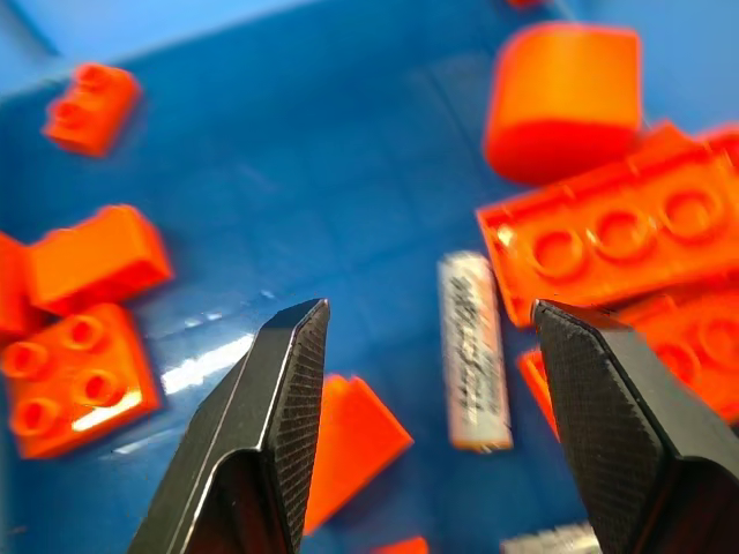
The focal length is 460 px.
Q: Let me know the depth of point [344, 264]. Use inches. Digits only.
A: 5.4
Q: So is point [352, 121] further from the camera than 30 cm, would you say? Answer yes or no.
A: no
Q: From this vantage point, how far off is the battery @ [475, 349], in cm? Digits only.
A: 11.7
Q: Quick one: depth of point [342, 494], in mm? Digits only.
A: 103
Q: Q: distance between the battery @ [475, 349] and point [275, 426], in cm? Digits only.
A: 6.8
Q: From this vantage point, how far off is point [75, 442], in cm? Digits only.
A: 12.3
